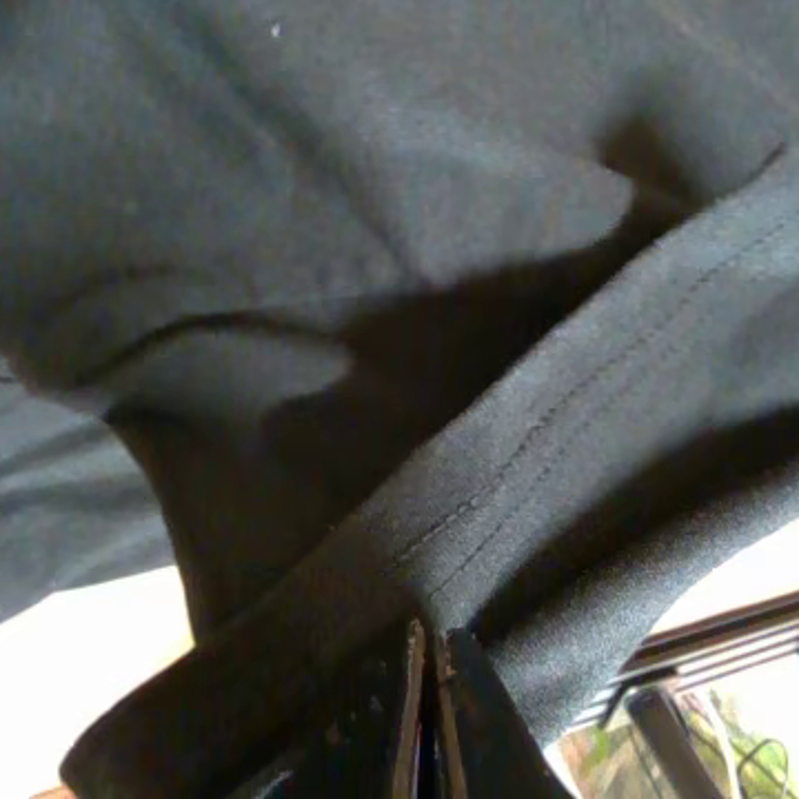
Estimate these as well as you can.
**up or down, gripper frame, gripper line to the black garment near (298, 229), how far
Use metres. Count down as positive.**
-0.029

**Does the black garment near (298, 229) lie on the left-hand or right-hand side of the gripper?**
left

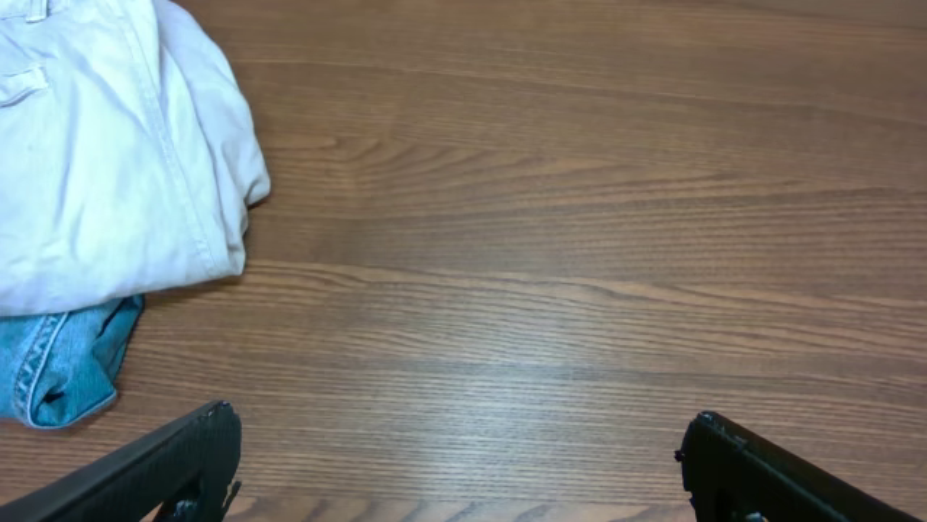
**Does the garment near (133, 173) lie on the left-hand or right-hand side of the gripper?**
left

